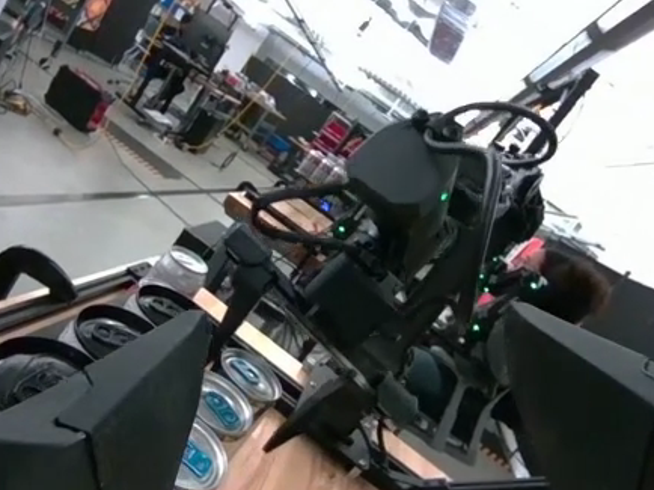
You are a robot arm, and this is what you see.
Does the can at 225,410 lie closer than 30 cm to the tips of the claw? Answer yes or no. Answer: yes
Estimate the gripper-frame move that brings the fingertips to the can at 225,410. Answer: 5.7 cm to the left; 14.2 cm down; 15.2 cm forward
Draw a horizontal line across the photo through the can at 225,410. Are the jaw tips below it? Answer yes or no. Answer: no
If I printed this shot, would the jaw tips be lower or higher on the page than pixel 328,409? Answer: higher
